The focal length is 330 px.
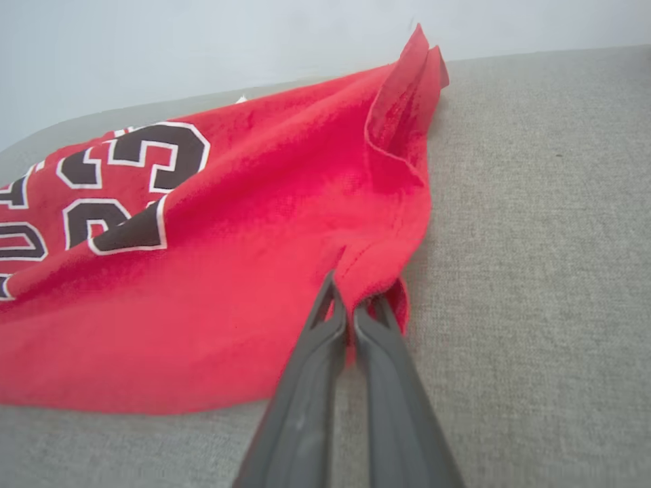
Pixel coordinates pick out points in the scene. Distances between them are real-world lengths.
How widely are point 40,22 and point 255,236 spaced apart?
709 mm

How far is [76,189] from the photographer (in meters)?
0.185

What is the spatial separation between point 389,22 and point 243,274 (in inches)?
16.53

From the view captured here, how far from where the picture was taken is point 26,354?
157 mm

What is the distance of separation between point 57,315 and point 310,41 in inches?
17.84

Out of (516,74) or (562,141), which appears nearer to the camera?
(562,141)

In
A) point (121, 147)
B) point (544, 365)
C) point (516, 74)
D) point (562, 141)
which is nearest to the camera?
point (544, 365)

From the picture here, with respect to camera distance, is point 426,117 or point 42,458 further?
point 426,117

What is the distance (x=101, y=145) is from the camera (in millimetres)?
188

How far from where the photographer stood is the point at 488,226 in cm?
13.8

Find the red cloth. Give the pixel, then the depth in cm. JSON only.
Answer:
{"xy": [199, 270], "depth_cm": 16.6}

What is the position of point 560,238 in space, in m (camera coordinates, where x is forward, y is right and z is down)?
(0.125, 0.095, -0.002)

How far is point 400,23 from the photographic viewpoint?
1.371 ft

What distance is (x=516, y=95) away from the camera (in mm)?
205

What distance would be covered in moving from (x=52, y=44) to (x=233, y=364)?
761mm

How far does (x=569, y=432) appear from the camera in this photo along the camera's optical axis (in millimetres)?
87

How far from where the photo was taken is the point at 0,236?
0.190m

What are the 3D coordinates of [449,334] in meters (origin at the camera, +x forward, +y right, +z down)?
(0.115, 0.044, 0.032)
